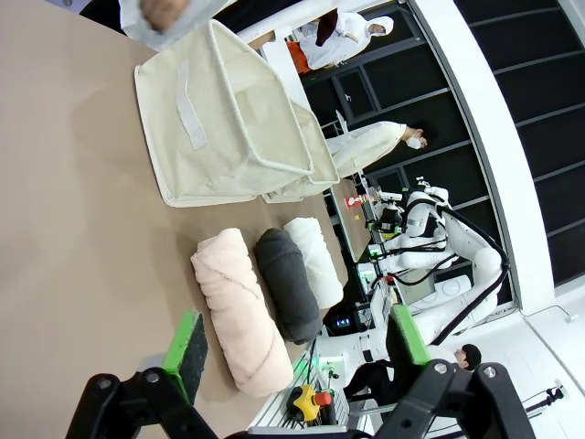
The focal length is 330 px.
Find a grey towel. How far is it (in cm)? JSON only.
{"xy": [279, 256], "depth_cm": 55.2}
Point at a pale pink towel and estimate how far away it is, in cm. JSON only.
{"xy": [252, 343], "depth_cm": 38.0}
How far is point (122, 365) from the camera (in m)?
0.259
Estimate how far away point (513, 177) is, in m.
3.648
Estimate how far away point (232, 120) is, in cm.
35.8
